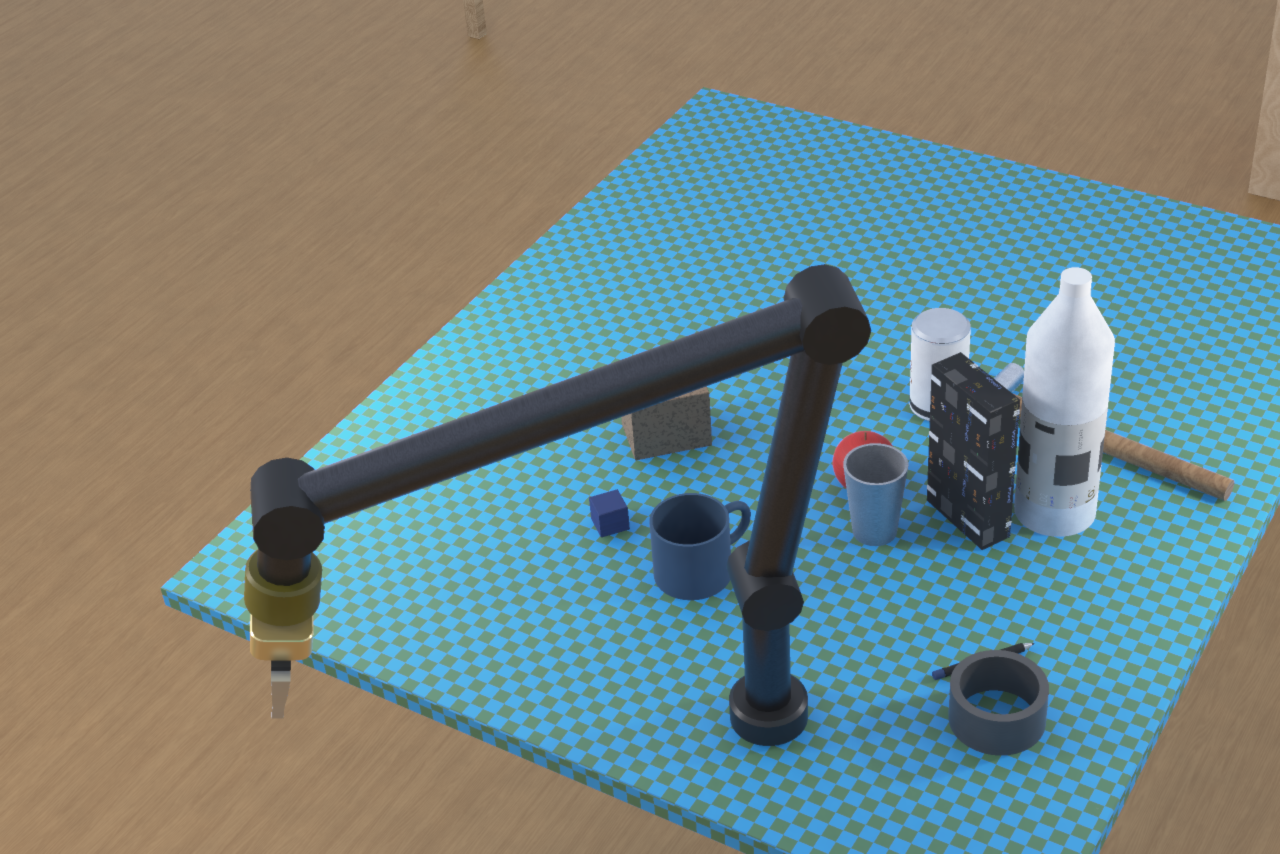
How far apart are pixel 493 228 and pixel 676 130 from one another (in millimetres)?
1560

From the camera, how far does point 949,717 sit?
75.87 inches

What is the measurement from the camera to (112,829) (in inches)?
121.67

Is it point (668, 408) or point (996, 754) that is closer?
point (996, 754)

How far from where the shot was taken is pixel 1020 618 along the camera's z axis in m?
2.037

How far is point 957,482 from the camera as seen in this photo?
2111 mm

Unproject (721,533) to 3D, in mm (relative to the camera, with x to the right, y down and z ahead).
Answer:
(85, 111, 2052)

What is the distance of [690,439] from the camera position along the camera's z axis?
2271 millimetres

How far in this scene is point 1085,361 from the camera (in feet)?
6.503

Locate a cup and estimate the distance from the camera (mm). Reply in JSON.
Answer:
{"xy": [875, 491], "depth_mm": 2074}

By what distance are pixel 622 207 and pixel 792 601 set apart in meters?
1.005

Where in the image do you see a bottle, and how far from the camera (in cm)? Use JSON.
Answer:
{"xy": [1064, 411], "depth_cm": 202.1}

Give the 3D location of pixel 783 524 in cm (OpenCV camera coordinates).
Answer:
(12.8, 8.7, 176.3)

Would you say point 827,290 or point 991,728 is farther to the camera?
point 991,728

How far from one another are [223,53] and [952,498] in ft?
11.211

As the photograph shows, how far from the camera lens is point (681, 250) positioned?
8.532 ft

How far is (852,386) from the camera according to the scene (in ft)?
7.723

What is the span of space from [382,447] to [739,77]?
331.0 centimetres

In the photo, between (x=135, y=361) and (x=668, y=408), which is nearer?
(x=668, y=408)
